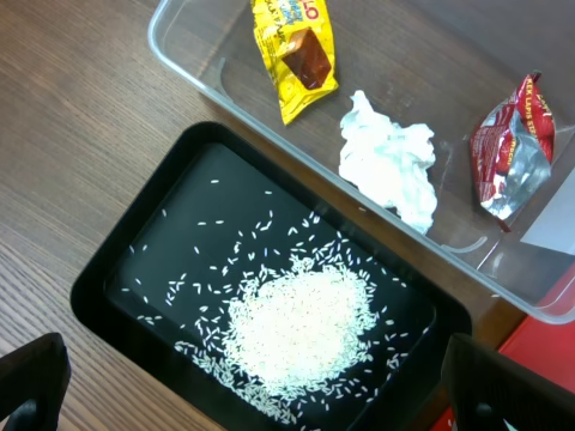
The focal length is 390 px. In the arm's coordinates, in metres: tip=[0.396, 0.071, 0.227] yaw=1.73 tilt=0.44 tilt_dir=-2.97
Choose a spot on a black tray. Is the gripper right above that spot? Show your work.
Black tray: at (143, 259)
Going straight down, the gripper lands at: (260, 251)
Offset right in the image: about -0.102 m
Offset up in the image: about -0.008 m
Image right, in the arm's axes = (cos(yaw), sin(yaw)) = (cos(1.73), sin(1.73)) = (-0.159, 0.987)
Image up, in the arm's axes = (-sin(yaw), cos(yaw)) = (-0.987, -0.159)
Move = offset right * image right + offset up * image up = -0.102 * (-0.159, 0.987) + (-0.008) * (-0.987, -0.159) = (0.024, -0.099) m
Target = tip + move = (0.396, 0.071) + (0.024, -0.099) = (0.420, -0.028) m
Length of the move = sqrt(0.024^2 + (-0.099)^2) = 0.102 m
Lined up (within 0.02 m)? 0.102 >= 0.02, so no
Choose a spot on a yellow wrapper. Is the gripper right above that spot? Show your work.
Yellow wrapper: at (284, 17)
Going straight down, the gripper lands at: (260, 251)
Offset right in the image: about 0.016 m
Offset up in the image: about 0.171 m
Image right, in the arm's axes = (cos(yaw), sin(yaw)) = (cos(1.73), sin(1.73)) = (-0.159, 0.987)
Image up, in the arm's axes = (-sin(yaw), cos(yaw)) = (-0.987, -0.159)
Move = offset right * image right + offset up * image up = 0.016 * (-0.159, 0.987) + 0.171 * (-0.987, -0.159) = (-0.171, -0.011) m
Target = tip + move = (0.396, 0.071) + (-0.171, -0.011) = (0.225, 0.060) m
Length of the move = sqrt((-0.171)^2 + (-0.011)^2) = 0.171 m
Lined up (within 0.02 m)? 0.171 >= 0.02, so no
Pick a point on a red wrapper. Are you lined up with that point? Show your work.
Red wrapper: at (513, 138)
Going straight down, the gripper lands at: (260, 251)
Offset right in the image: about 0.182 m
Offset up in the image: about 0.088 m
Image right, in the arm's axes = (cos(yaw), sin(yaw)) = (cos(1.73), sin(1.73)) = (-0.159, 0.987)
Image up, in the arm's axes = (-sin(yaw), cos(yaw)) = (-0.987, -0.159)
Move = offset right * image right + offset up * image up = 0.182 * (-0.159, 0.987) + 0.088 * (-0.987, -0.159) = (-0.116, 0.166) m
Target = tip + move = (0.396, 0.071) + (-0.116, 0.166) = (0.280, 0.237) m
Length of the move = sqrt((-0.116)^2 + 0.166^2) = 0.203 m
Lined up (within 0.02 m)? 0.203 >= 0.02, so no
